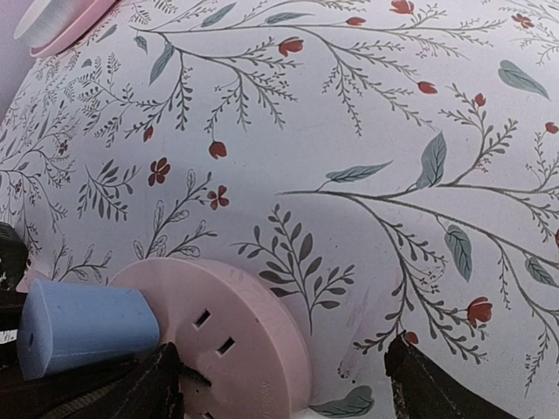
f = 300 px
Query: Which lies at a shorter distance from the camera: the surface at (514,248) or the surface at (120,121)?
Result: The surface at (514,248) sits closer.
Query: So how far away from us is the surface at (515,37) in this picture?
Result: 11.6 cm or so.
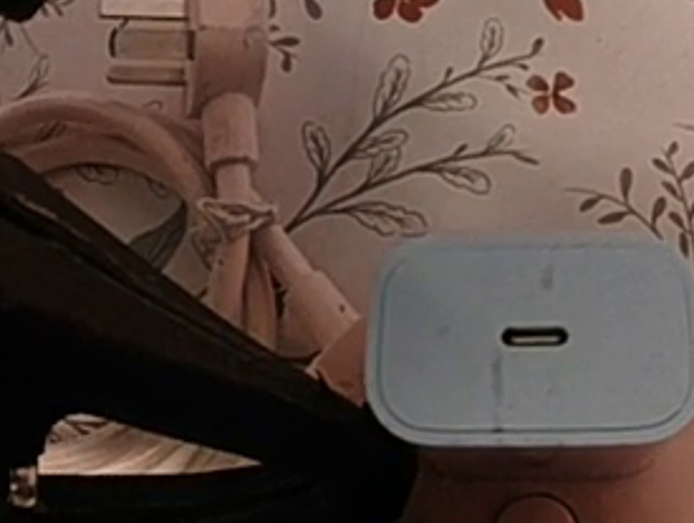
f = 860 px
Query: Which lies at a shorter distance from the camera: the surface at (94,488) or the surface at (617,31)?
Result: The surface at (94,488) sits closer.
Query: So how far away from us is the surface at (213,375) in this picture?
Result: 10.4 cm or so.
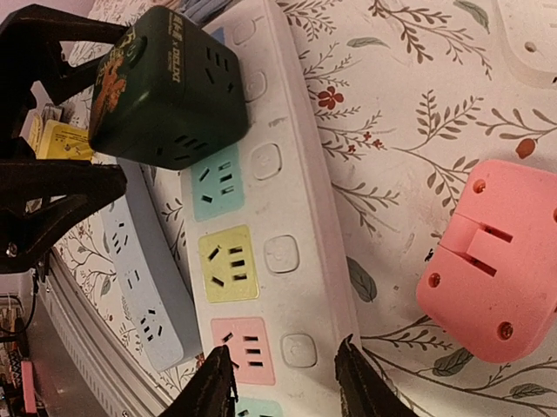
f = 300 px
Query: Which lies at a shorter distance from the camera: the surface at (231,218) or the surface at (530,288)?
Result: The surface at (530,288) sits closer.
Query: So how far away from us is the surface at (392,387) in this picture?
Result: 11.7 cm or so.
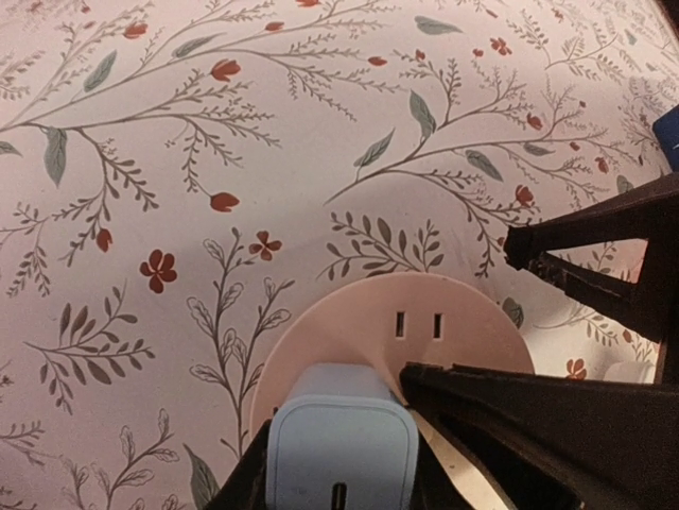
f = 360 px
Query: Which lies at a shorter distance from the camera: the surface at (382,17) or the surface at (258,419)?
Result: The surface at (258,419) sits closer.
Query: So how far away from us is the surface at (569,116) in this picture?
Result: 18.7 cm or so.
